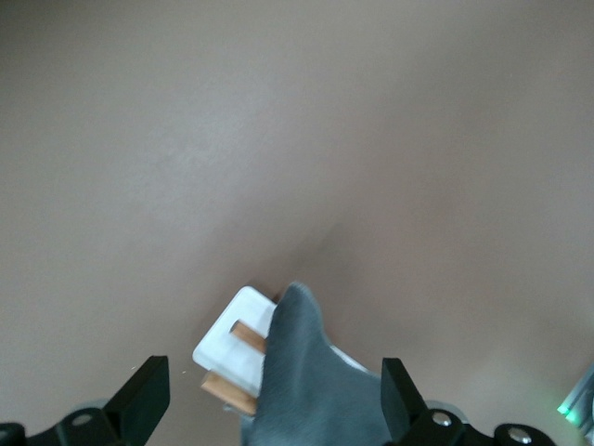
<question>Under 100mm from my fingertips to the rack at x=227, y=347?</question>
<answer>No</answer>
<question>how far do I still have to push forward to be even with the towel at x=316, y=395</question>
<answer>5.6in</answer>
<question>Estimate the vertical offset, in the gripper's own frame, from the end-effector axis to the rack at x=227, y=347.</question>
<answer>Down 3.9in</answer>
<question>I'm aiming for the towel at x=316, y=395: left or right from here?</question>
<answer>Right</answer>
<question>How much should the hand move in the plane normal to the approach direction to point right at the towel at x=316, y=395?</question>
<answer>Right 1.0in; down 3.9in</answer>
